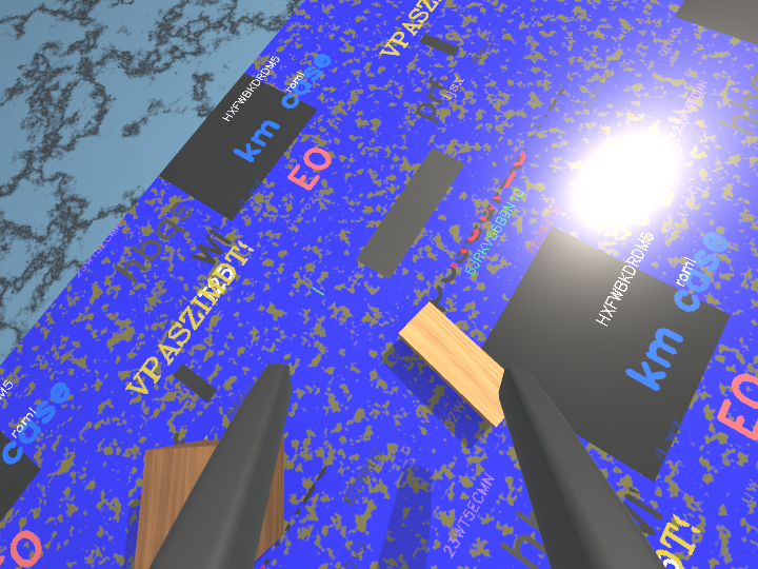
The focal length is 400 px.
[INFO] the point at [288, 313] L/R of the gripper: Left.
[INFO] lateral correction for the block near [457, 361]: Right.
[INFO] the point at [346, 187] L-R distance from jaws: Left 2.6 cm.
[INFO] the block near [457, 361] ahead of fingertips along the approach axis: 3.6 cm.
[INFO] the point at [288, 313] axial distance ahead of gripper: 7.6 cm.
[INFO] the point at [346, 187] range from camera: 25.1 cm.
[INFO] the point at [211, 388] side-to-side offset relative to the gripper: Left 10.0 cm.
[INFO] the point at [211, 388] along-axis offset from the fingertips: 4.8 cm.
